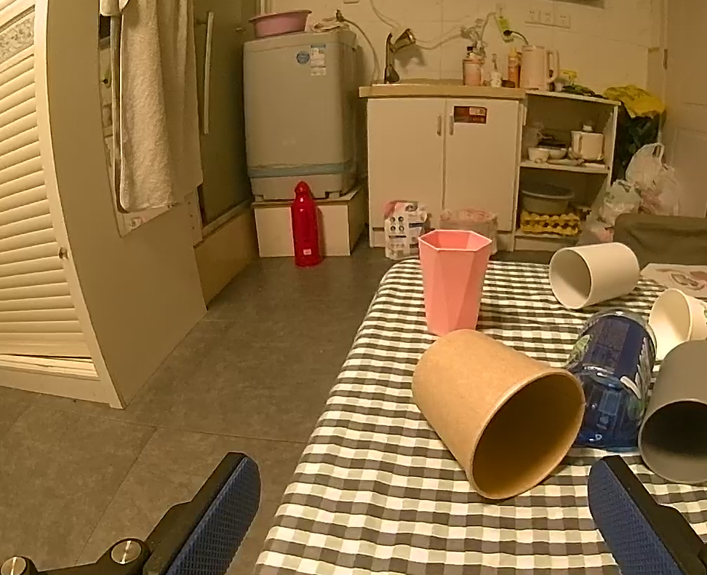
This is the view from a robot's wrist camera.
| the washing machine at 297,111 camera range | 191 centimetres |
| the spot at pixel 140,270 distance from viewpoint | 128 centimetres |
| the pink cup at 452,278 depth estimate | 40 centimetres |
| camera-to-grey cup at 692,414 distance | 27 centimetres |
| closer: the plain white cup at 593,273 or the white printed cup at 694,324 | the white printed cup |
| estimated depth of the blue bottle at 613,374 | 25 centimetres |
